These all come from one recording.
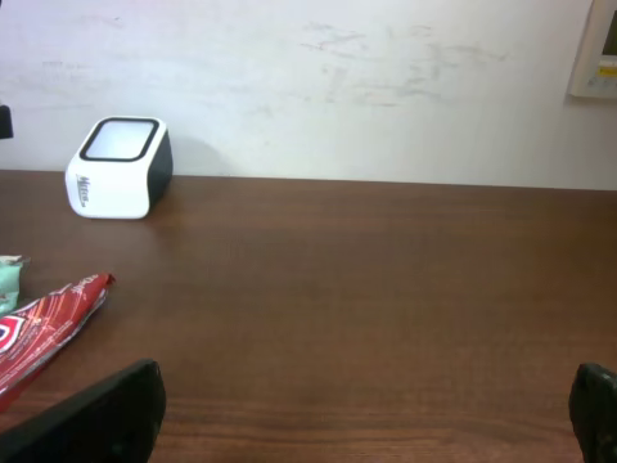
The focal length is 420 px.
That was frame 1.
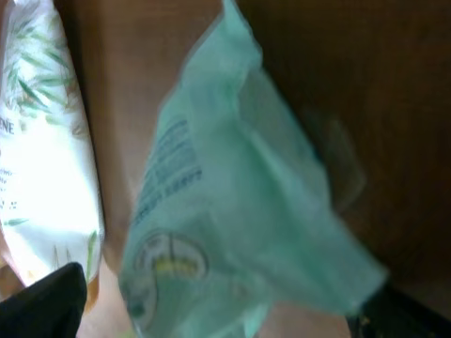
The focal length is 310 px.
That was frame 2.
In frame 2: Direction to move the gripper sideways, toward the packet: left.
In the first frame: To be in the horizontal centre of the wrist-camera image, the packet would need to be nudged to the right.
